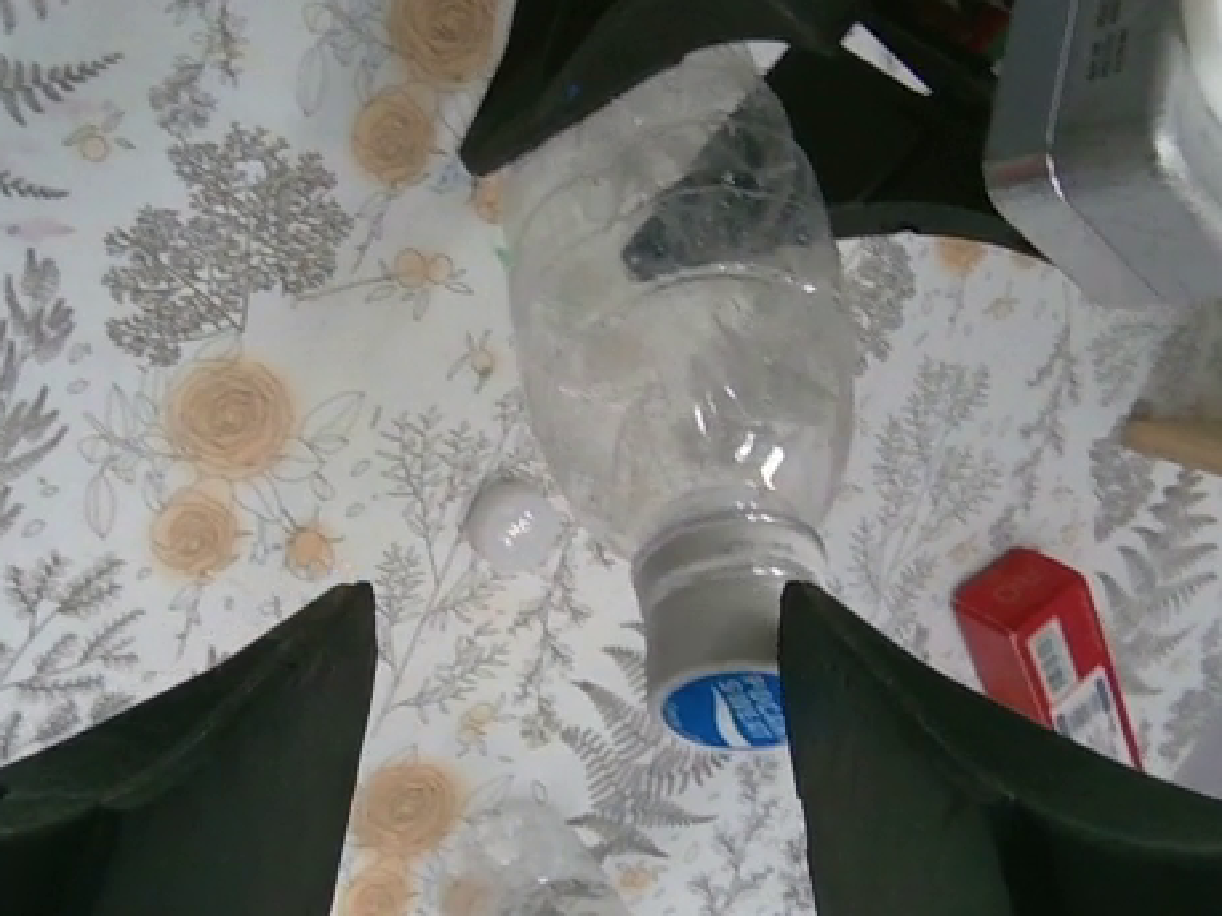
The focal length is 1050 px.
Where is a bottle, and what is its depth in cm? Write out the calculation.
Location: (680, 323)
Opposite edges: (538, 441), (853, 373)
Size in pixels = sqrt((853 - 538)^2 + (441 - 373)^2) = 322 px
Real size: about 5.9 cm
Distance = focal length * real size / size in pixels = 1050 * 5.9 / 322 = 19.2 cm
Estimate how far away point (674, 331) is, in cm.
17.9
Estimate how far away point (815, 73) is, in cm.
25.5
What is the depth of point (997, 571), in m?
0.502
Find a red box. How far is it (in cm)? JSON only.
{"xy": [1028, 624], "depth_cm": 47.4}
